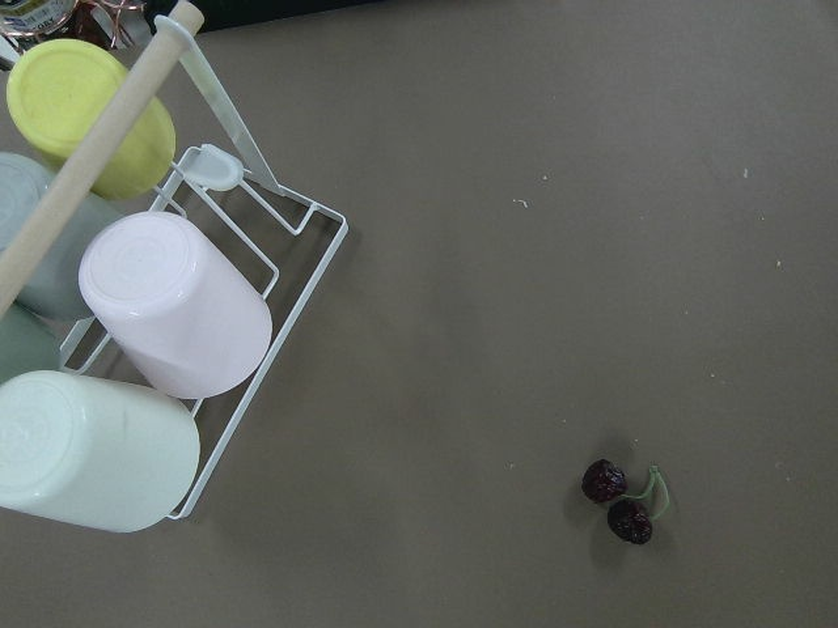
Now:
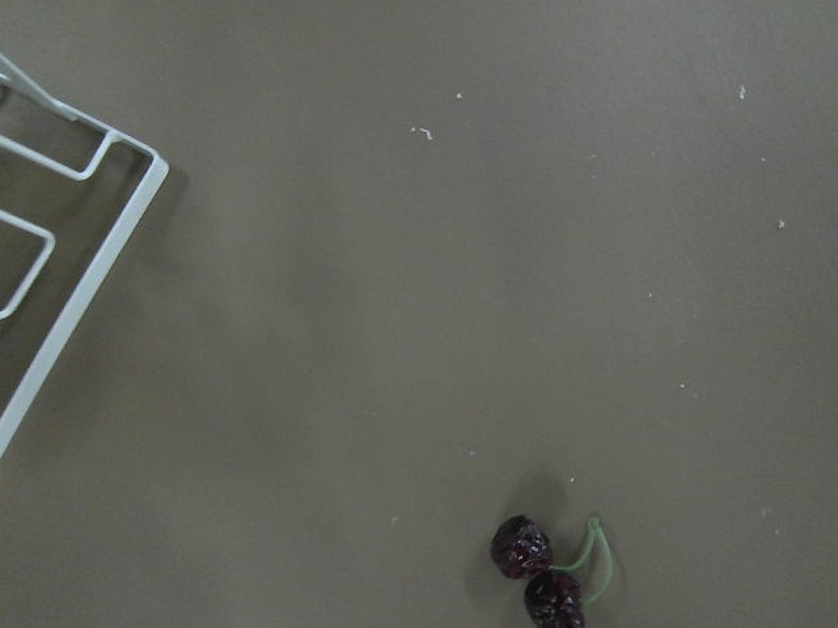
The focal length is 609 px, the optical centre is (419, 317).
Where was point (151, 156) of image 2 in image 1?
[340, 219]
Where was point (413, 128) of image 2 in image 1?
[514, 200]
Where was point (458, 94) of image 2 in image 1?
[545, 177]
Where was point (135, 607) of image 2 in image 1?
[332, 525]
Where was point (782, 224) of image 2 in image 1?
[779, 263]
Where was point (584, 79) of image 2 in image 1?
[632, 165]
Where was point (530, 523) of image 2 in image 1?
[610, 463]
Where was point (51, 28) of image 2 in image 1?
[269, 136]
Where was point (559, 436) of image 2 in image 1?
[626, 409]
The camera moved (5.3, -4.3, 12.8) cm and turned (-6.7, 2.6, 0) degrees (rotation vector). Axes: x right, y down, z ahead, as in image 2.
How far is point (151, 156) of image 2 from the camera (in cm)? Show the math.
Same point in image 1: (340, 219)
Lens distortion: small
With the camera's turn undone = (340, 219) rotated by (6.7, -2.6, 0) degrees = (309, 143)
Shift in x = 309 - 151 = 158 px
Pixels from centre = 309 - 419 = -110 px
Depth = (focal length × move right - pixels from centre × move ahead) / shift = (609 × 5.3 - (-110) × 12.8) / 158 = (3227.7 - (-1408)) / 158 = 4635.7 / 158 = 29.3 cm
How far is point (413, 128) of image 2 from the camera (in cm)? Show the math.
Same point in image 1: (514, 200)
Lens distortion: small
With the camera's turn undone = (514, 200) rotated by (6.7, -2.6, 0) degrees = (488, 125)
Shift in x = 488 - 413 = 75 px
Pixels from centre = 488 - 419 = 69 px
Depth = (focal length × move right - pixels from centre × move ahead) / shift = (609 × 5.3 - 69 × 12.8) / 75 = (3227.7 - 883.2) / 75 = 2344.5 / 75 = 31.3 cm
